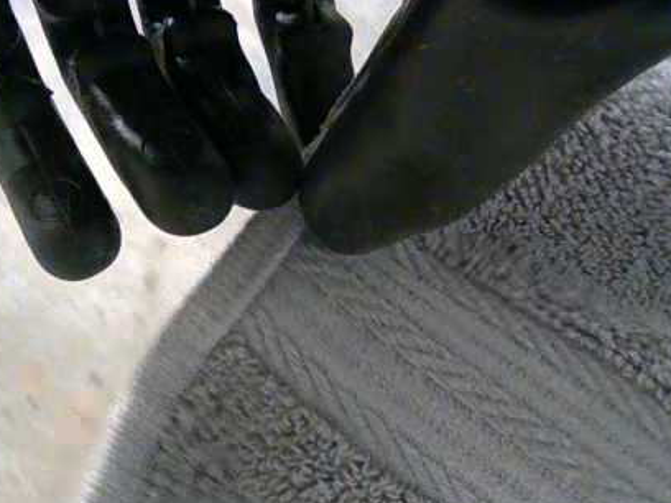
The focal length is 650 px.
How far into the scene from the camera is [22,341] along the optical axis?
608mm

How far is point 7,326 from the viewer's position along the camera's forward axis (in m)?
0.616

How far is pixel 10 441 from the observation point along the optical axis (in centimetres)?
57.1

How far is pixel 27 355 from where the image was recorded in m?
0.602

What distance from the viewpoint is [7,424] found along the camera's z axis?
0.577 m

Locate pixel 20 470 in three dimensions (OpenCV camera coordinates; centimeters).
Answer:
(-28.9, 20.2, 55.9)

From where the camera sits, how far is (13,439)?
0.570m

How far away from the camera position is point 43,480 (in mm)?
553

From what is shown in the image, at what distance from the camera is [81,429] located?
56.8 cm

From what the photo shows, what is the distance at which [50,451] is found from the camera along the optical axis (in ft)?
1.847
